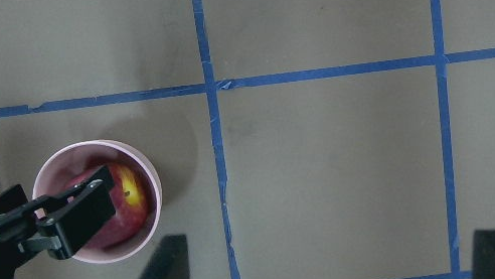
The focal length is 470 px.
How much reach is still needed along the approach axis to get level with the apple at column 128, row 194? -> Close to 276mm.
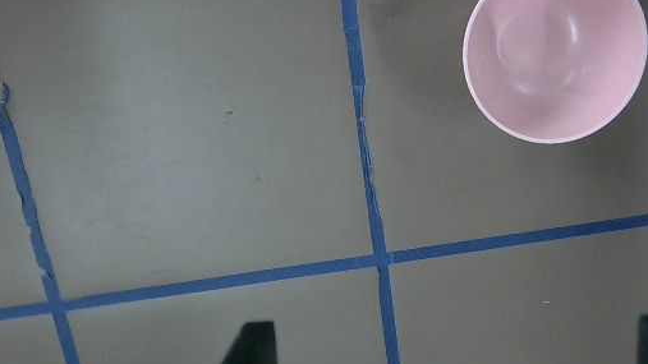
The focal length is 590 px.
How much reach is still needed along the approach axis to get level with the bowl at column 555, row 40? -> Close to 272mm.
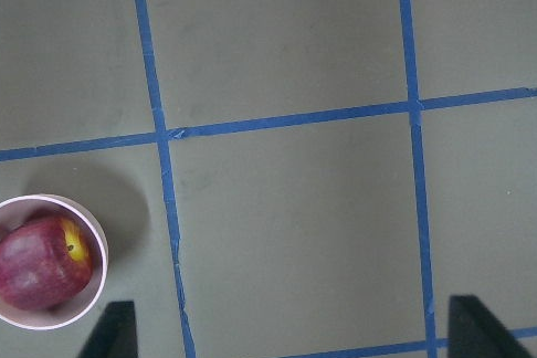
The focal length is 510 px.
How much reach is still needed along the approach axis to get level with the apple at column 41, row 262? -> Close to 266mm.
